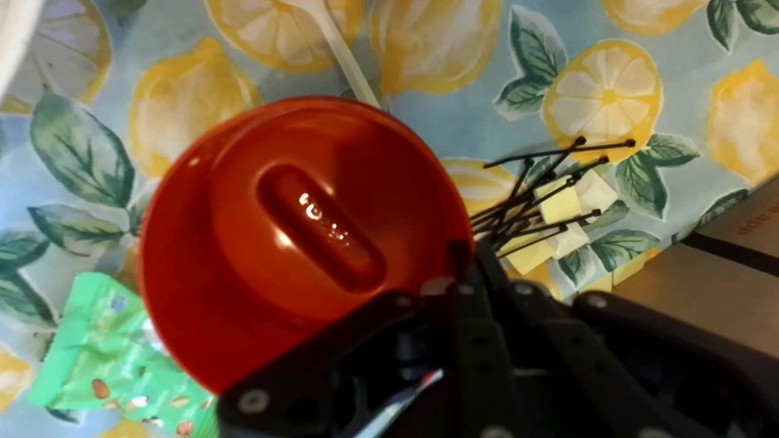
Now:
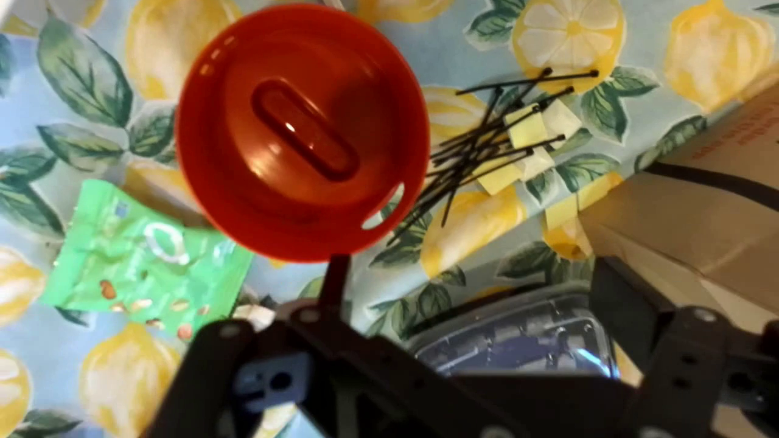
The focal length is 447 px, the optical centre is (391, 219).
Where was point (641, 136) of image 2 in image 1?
[682, 211]
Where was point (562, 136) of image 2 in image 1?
[597, 211]
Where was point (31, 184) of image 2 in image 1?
[20, 270]
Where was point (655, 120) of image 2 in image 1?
[697, 193]
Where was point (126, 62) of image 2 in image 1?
[129, 138]
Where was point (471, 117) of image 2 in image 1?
[499, 190]
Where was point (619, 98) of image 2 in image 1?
[657, 168]
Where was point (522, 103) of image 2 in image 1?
[554, 174]
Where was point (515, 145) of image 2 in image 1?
[546, 219]
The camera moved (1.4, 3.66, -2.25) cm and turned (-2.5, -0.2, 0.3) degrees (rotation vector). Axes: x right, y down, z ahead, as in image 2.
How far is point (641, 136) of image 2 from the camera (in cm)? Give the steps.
Match in image 1: (682, 211)
Lens distortion: small
With the camera's turn undone = (682, 211) rotated by (2.5, 0.2, -0.3) degrees = (685, 190)
Parallax in y = 190 - 136 = 54 px
Pixels from centre = 190 - 219 = -29 px
Depth = (focal length * move down - pixels from centre * move ahead) / parallax = (447 * 3.66 - (-29) * (-2.25)) / 54 = (1636.02 - 65.25) / 54 = 1570.77 / 54 = 29.1 cm
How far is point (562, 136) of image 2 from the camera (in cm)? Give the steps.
Match in image 1: (597, 211)
Lens distortion: small
With the camera's turn undone = (597, 211) rotated by (2.5, 0.2, -0.3) degrees = (599, 190)
Parallax in y = 190 - 136 = 54 px
Pixels from centre = 190 - 219 = -29 px
Depth = (focal length * move down - pixels from centre * move ahead) / parallax = (447 * 3.66 - (-29) * (-2.25)) / 54 = (1636.02 - 65.25) / 54 = 1570.77 / 54 = 29.1 cm
